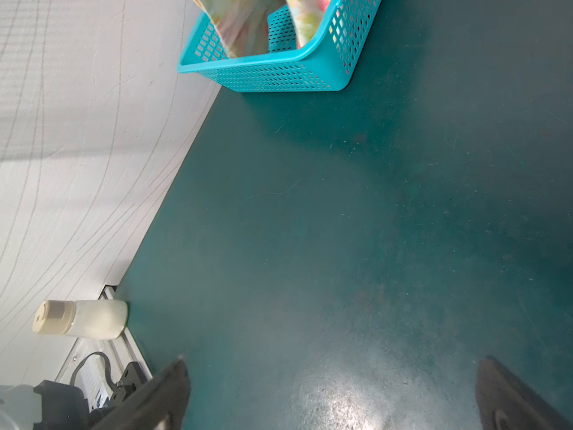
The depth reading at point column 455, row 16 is 32.8 cm.
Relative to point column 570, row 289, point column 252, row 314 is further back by 19.7 cm.
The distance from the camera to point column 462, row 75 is 29.9 cm.
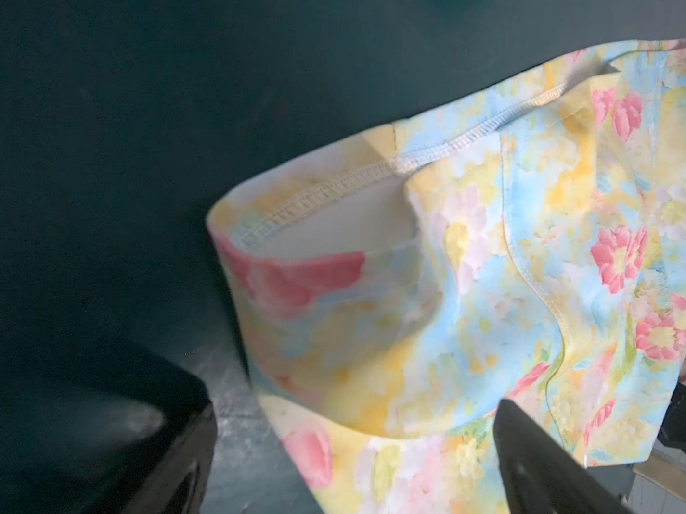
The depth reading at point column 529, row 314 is 16.2 cm.
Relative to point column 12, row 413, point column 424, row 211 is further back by 4.8 cm.
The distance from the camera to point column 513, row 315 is 15.6 cm.
